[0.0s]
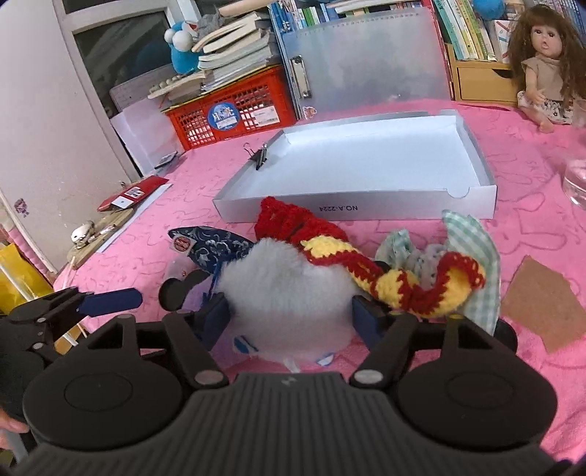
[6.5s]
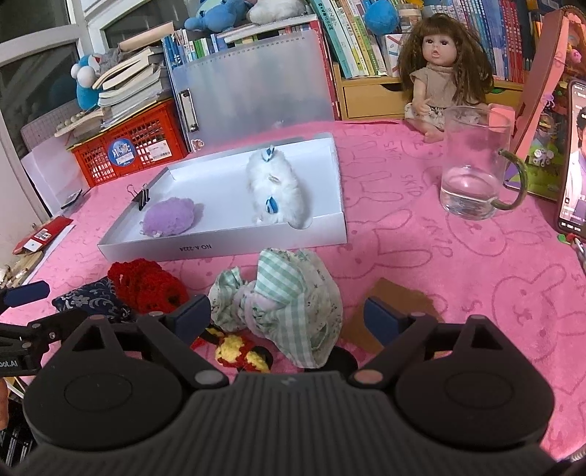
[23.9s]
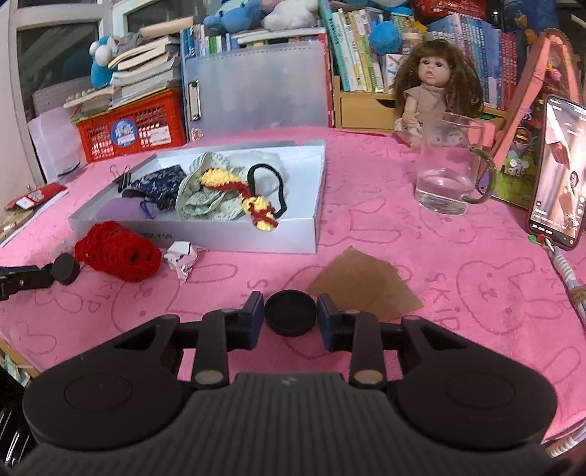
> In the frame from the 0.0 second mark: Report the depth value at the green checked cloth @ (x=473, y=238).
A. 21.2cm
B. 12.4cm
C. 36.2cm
B
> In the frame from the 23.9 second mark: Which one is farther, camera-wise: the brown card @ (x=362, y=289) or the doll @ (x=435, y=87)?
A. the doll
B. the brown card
A
